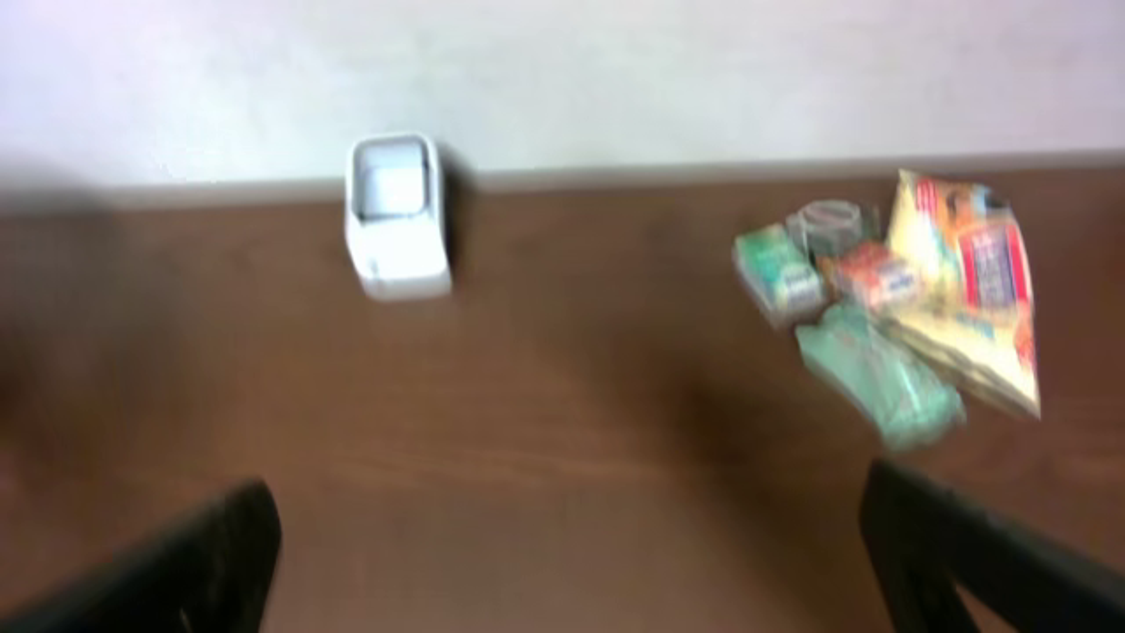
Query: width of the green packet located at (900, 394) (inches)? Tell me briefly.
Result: Close to 2.2 inches.
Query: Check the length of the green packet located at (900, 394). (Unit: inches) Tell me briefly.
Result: Around 5.0 inches, longest side.
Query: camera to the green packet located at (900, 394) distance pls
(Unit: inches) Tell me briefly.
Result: It's roughly 16.8 inches from the lens.
